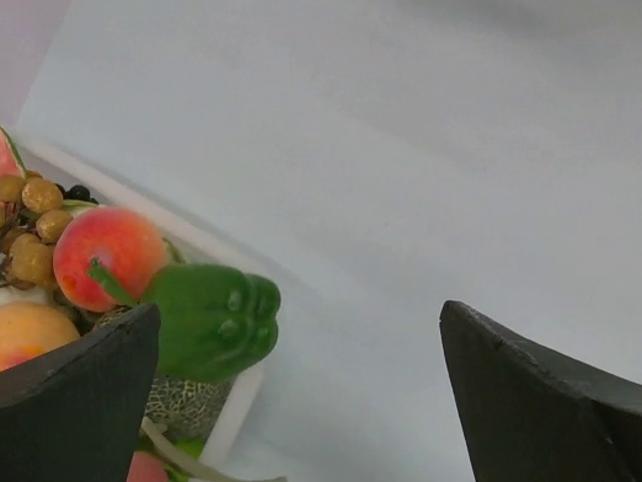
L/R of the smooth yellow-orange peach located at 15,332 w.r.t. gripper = Left
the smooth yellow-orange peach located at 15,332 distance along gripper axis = 7 cm
